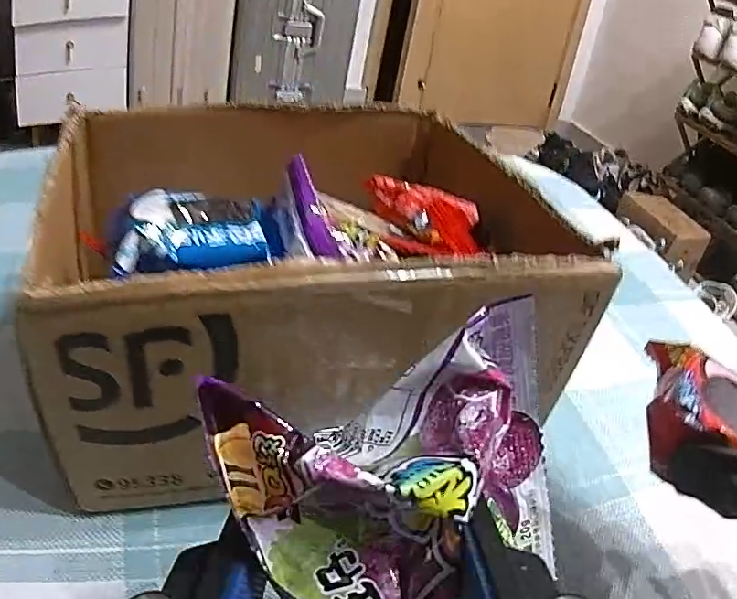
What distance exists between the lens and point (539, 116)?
10.034 feet

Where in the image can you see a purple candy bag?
(379,507)

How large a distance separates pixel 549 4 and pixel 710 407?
3022 millimetres

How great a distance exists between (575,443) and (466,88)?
2.747 m

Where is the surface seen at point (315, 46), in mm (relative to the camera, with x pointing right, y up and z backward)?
(-175, 872, -1799)

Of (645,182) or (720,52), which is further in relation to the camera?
(645,182)

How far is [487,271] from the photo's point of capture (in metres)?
0.190

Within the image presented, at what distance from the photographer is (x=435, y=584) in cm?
9.9

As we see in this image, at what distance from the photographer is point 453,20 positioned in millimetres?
2438

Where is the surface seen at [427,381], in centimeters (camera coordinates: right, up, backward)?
(1.3, -1.7, -11.9)

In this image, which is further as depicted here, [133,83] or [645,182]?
[645,182]

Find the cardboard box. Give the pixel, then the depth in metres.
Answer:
(320,324), 0.177 metres

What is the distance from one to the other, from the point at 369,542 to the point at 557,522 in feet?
0.484

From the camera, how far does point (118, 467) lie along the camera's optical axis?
18.7cm

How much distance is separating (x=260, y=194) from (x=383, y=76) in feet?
8.636

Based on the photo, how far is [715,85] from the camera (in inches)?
73.69

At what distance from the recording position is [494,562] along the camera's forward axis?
0.286 feet

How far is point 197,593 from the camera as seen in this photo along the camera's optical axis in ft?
0.257
